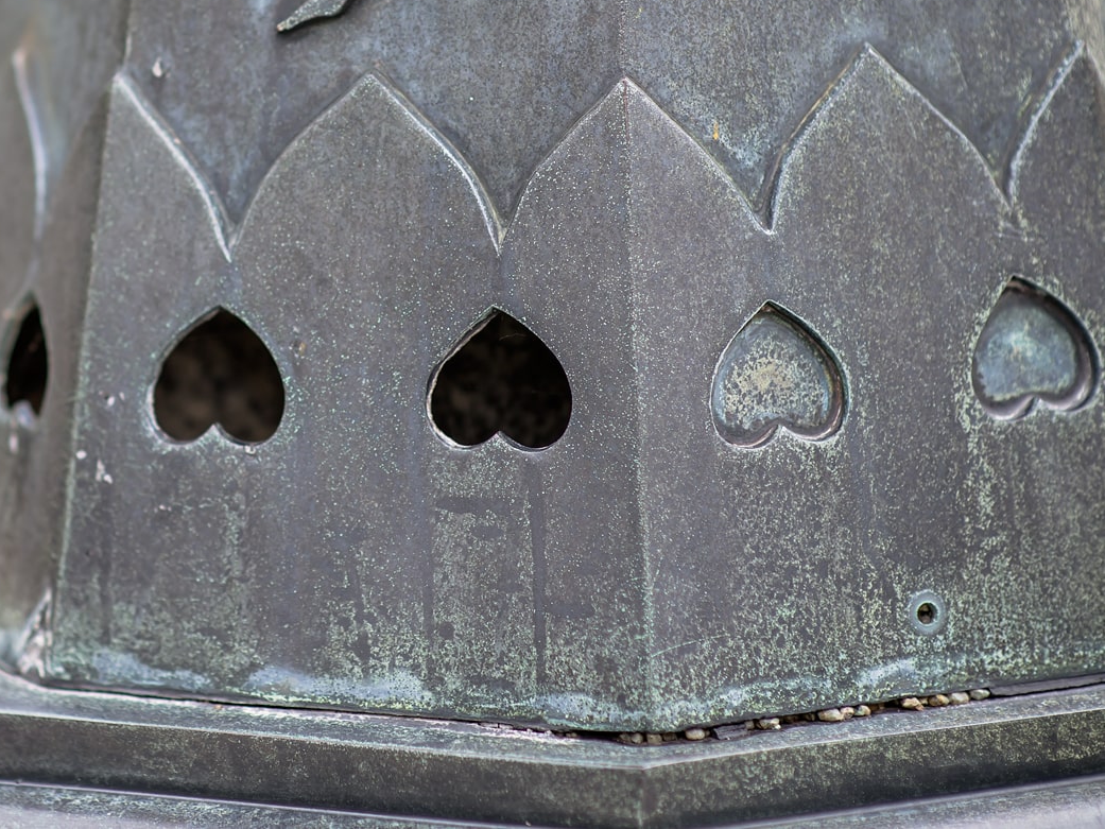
Guess how far point (922, 38) is from the lens. No need to be exact.
Answer:
628 mm.
which one closer to camera, the heart-shaped cutout at (500, 386) or point (883, 155)?
Answer:
Point (883, 155).
In this picture, how far from the camera is point (1098, 184)? No need to be exact.
Answer:
635 mm.
I'd like the distance from the camera to point (778, 80). No need to be exact.
Answer:
619 mm.
What's the length of the vector from point (922, 38) to the heart-shaped cutout at (500, 386)? No need to be exact.
Answer:
192 mm.
